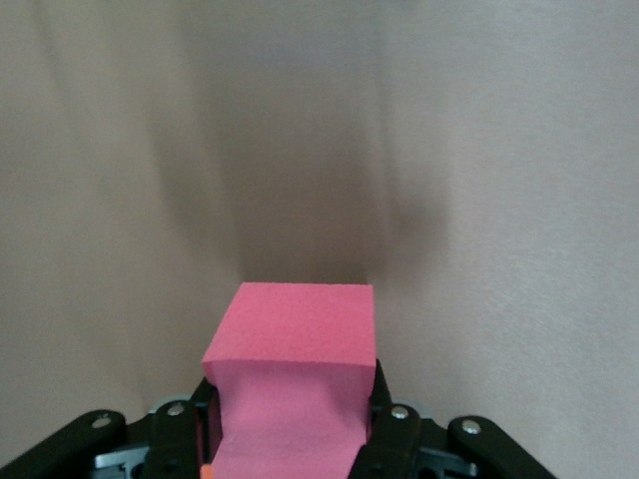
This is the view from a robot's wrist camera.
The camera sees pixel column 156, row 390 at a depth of 24.3 cm.
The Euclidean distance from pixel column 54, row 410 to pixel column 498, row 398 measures 29.3 cm.
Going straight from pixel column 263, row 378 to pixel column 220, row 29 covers 16.0 cm.
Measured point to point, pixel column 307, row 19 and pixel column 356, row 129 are 5.4 cm apart.
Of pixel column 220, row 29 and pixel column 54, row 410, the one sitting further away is pixel column 54, row 410.
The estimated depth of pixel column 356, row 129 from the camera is 17.8 cm.
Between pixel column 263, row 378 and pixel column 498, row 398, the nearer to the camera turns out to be pixel column 263, row 378.
